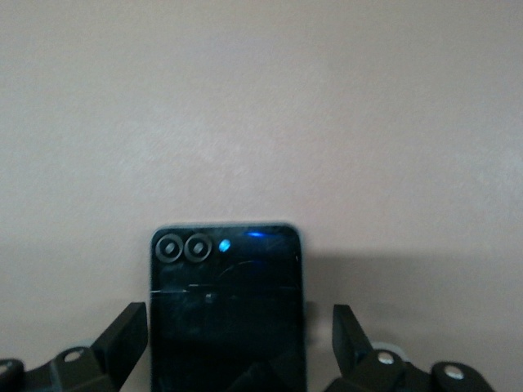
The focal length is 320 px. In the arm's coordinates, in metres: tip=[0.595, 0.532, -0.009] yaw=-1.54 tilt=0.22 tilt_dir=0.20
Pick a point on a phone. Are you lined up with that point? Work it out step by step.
Phone: pixel (228, 282)
Spot straight below the gripper: (242, 312)
Gap right in the image ~ -0.005 m
Gap up in the image ~ 0.018 m
Image right, in the arm's axes = (cos(yaw), sin(yaw)) = (cos(-1.54), sin(-1.54)) = (0.031, -1.000)
Image up, in the arm's axes = (-sin(yaw), cos(yaw)) = (1.000, 0.031)
Move = gap right * image right + gap up * image up = -0.005 * (0.031, -1.000) + 0.018 * (1.000, 0.031) = (0.018, 0.006) m
New position = tip + move = (0.595, 0.532) + (0.018, 0.006) = (0.613, 0.538) m
Distance to move = sqrt(0.018**2 + 0.006**2) = 0.019 m
Lined up (within 0.02 m)? 0.019 < 0.02, so yes
